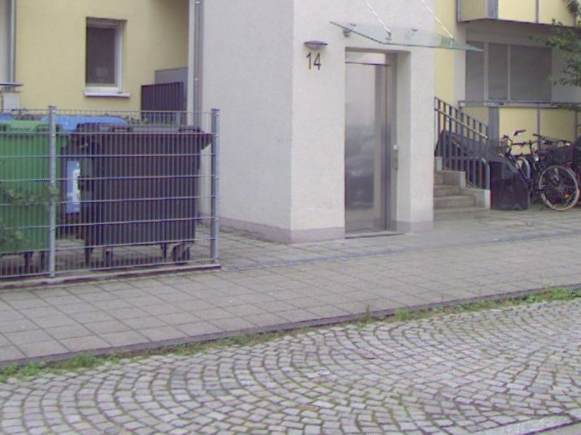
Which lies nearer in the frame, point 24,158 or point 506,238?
point 24,158

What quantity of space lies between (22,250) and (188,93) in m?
4.93

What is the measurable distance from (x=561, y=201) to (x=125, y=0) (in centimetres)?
752

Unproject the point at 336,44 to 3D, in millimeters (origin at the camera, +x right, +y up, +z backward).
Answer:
(557, 2037, -10471)

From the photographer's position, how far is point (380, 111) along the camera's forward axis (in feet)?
37.6

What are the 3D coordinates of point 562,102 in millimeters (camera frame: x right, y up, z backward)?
(5317, 2187, -17360)

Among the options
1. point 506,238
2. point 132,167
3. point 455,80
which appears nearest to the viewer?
point 132,167

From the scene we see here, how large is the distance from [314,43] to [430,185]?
13.2 ft

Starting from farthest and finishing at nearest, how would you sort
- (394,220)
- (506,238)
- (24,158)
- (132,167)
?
(394,220) > (506,238) > (132,167) > (24,158)

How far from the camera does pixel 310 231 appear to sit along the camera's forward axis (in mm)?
10463

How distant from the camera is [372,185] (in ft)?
38.7

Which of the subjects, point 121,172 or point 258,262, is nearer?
point 121,172

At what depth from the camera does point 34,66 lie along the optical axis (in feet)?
40.5

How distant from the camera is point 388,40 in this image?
11.1 meters

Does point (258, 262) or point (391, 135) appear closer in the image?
point (258, 262)

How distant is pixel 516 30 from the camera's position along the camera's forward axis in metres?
18.9

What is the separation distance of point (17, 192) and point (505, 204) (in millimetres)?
8815

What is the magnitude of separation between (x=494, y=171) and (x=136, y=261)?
7.38 metres

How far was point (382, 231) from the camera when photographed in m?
11.5

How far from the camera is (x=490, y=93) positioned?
19.0 m

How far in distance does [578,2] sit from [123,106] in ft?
33.9

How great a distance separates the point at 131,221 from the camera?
801 centimetres

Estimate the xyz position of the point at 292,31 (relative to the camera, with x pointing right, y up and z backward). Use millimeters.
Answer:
(19, 2115, -10063)
